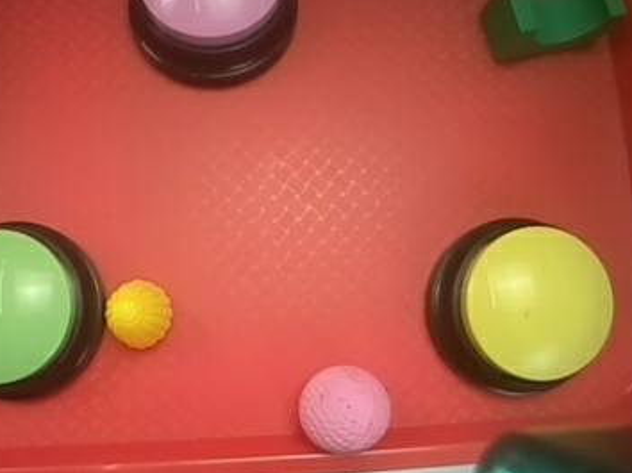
Q: If this photo is mirrored horizontally, which side of the yellow button @ x=534, y=300 will the corn toy be on, left or right?
A: right
Q: Which way, leftward or rightward in the camera's view, must the yellow button @ x=534, y=300 be slid to knock into the pink ball?
A: leftward
Q: If a card slides sideways across the lens and the corn toy is still visible after the pink ball is hidden, which side did the card come from, left or right?
A: right
